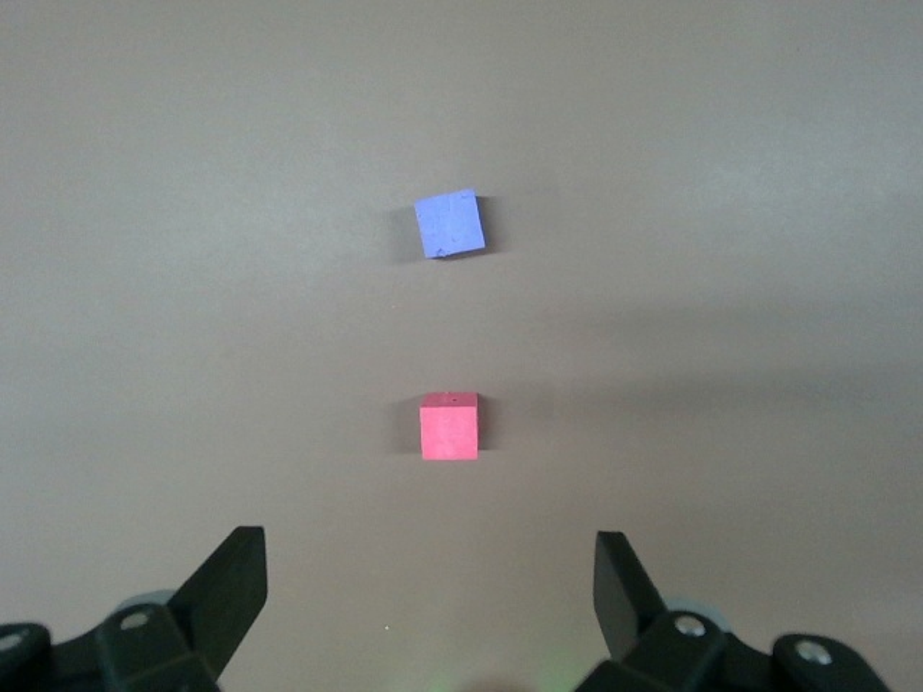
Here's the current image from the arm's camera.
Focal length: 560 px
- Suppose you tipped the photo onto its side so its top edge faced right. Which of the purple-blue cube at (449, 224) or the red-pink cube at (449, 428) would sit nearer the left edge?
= the red-pink cube
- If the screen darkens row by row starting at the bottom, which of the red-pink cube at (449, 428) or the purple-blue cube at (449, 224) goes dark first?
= the red-pink cube
